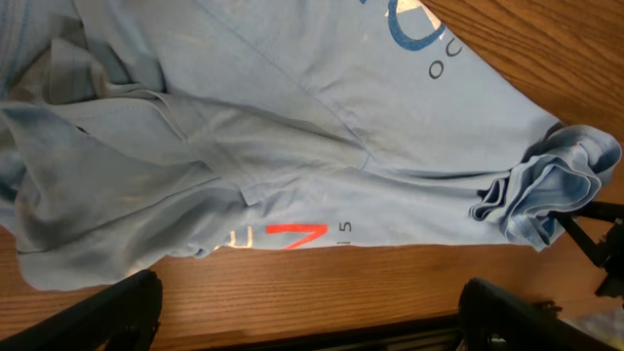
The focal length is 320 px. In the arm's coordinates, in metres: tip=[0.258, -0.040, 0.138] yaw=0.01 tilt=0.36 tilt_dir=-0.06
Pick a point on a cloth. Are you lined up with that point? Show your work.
Cloth: pixel (265, 123)
Where the gripper would land: (240, 139)
Error right in the image ≈ 0.018 m
Error up in the image ≈ 0.008 m
Image right, in the arm's axes = (cos(yaw), sin(yaw)) = (cos(0.01), sin(0.01)) = (1.000, 0.010)
Image up, in the arm's axes = (-sin(yaw), cos(yaw)) = (-0.010, 1.000)
Move = error right · image right + error up · image up = 0.018 · (1.000, 0.010) + 0.008 · (-0.010, 1.000) = (0.018, 0.008) m
Target = tip + move = (0.258, -0.040) + (0.018, 0.008) = (0.276, -0.032) m
Distance to move = √(0.018² + 0.008²) = 0.01970 m
Lined up (within 0.02 m)? 0.01970 < 0.02, so yes
